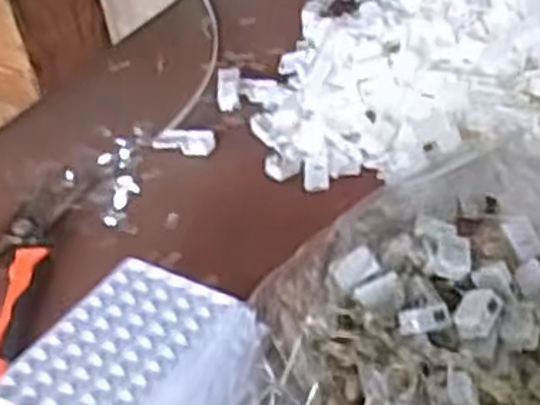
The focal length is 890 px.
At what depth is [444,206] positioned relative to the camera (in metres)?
0.66

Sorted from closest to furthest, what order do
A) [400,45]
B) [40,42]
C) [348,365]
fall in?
[348,365] < [400,45] < [40,42]

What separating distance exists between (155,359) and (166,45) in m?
0.49

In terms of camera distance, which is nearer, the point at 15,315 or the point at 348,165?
the point at 15,315

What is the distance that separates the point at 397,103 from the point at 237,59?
0.23 m

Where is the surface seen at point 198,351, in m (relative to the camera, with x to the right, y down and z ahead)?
(-0.040, 0.083, 0.499)

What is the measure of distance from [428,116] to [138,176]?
0.24 meters

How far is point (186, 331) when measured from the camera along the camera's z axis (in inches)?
20.22

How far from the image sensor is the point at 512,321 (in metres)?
0.50

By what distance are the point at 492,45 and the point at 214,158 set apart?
24.3 cm

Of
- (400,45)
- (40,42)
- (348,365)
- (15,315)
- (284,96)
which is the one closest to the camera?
(348,365)

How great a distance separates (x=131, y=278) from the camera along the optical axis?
555 millimetres

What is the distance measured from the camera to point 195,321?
51.8 centimetres

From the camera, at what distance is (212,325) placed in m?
0.51

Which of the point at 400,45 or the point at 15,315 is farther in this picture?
the point at 400,45

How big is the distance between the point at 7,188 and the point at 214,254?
0.20m

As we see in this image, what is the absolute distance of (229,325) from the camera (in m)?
0.51

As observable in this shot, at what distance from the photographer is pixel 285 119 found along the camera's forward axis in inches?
29.22

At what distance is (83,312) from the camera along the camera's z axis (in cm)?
53.6

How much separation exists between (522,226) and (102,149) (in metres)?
0.38

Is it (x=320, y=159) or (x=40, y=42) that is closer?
(x=320, y=159)

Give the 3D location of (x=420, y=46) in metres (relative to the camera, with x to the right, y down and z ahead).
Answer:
(0.114, -0.119, 0.680)

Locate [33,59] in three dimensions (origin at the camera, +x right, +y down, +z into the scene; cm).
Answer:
(-38.1, -23.1, 150.1)
